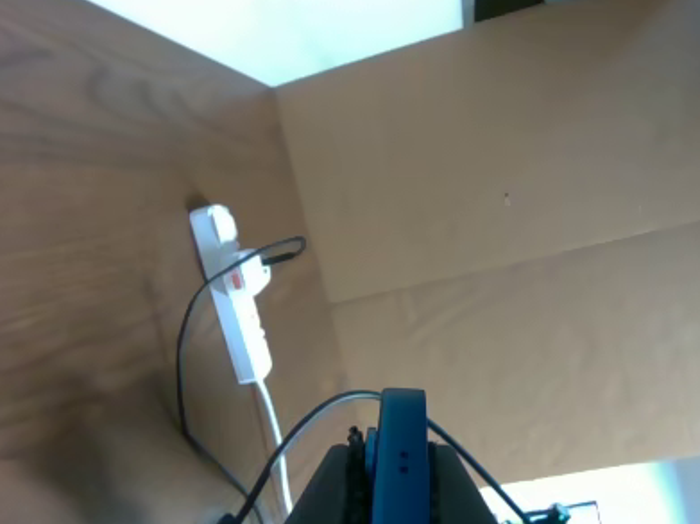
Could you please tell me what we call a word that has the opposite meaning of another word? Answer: A word with the opposite meaning of another is called an antonym.
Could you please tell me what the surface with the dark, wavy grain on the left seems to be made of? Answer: It seems to be made of wood or a wood-effect board.
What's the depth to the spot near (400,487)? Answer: approx. 7.7 centimetres
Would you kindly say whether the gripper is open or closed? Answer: The gripper's fingers can't be seen clearly enough to tell whether it is open or closed.
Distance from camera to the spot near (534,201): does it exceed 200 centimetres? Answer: no
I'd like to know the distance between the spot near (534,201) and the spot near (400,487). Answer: approx. 95.6 centimetres
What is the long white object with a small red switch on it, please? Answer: A power strip
